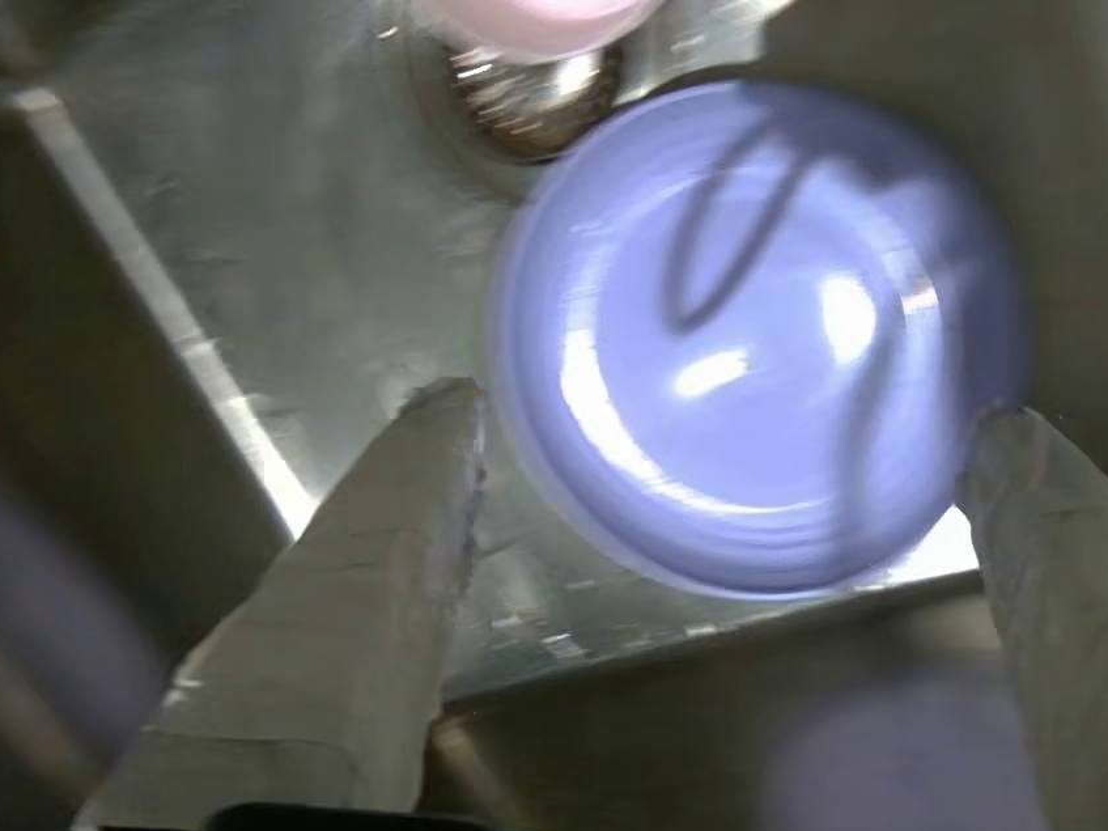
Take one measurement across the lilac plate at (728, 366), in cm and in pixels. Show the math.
Real size ~ 20.9 cm
Edge pixels: (609, 552), (890, 117)
Apparent size = sqrt((890 - 609)**2 + (552 - 117)**2) = 518 px
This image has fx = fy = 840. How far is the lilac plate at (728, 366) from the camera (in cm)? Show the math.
Depth = focal length * real size / apparent size = 840 * 20.9 / 518 = 33.9 cm
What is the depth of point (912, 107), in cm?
29.6
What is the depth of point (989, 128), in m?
0.298
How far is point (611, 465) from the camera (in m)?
0.370
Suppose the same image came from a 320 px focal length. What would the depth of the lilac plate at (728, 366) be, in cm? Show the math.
Depth = focal length * real size / apparent size = 320 * 20.9 / 518 = 12.9 cm
